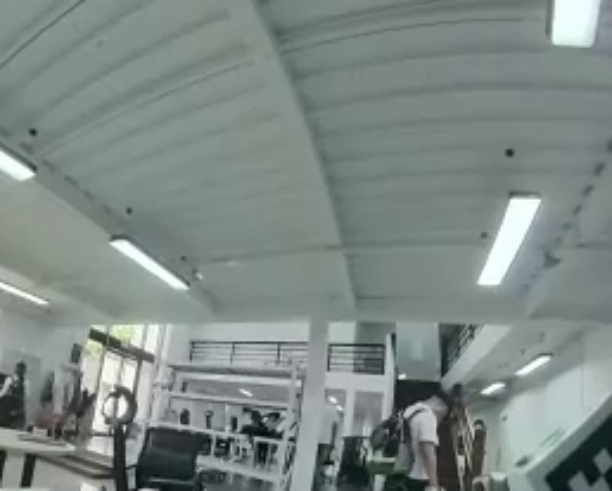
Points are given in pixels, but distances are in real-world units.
Distance, the spot at pixel (32,247) to the spot at pixel (65,335)?
Answer: 1.49 m
Measured from the camera, is the spot at pixel (371,138) farther than the spot at pixel (271,276)? Reply YES or NO.
Answer: NO
I want to know how far the spot at pixel (65,335) is from the camera.
Answer: 4.15 m
